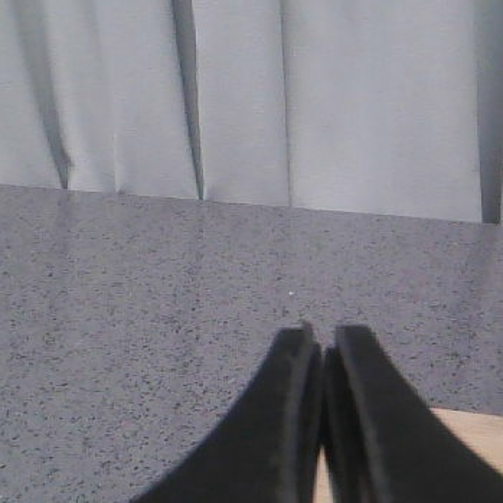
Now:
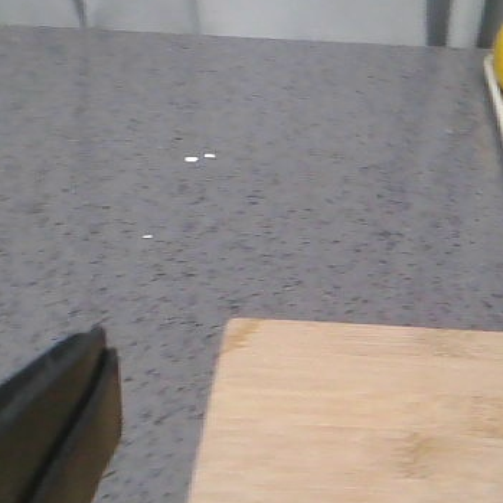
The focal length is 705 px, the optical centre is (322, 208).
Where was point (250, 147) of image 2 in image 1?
[338, 288]
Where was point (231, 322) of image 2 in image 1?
hidden
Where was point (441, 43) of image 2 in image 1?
[496, 221]
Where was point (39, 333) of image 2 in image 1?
[177, 406]
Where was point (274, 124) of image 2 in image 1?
[357, 272]
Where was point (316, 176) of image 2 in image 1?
[394, 311]
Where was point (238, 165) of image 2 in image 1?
[329, 299]
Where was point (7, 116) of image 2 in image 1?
[144, 257]
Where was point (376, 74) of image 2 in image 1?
[441, 241]
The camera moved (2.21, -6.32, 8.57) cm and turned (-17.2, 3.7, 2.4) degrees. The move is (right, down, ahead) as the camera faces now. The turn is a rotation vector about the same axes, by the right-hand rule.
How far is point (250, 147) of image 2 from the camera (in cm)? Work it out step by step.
In image 1: (338, 288)
Lens distortion: small
With the camera's turn undone = (338, 288) rotated by (17.2, -3.7, -2.4) degrees = (291, 75)
Disparity in y = 75 - 147 = -72 px
Pixels from centre = 75 - 208 = -133 px
Depth = (focal length * move down - pixels from centre * move ahead) / disparity = (705 * (-6.32) - (-133) * 8.57) / (-72) = (-4455.6 - (-1139.81)) / (-72) = -3315.79 / (-72) = 46.1 cm
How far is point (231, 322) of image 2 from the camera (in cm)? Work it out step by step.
In image 1: hidden, so can't triangulate
Depth ~ 30.9 cm
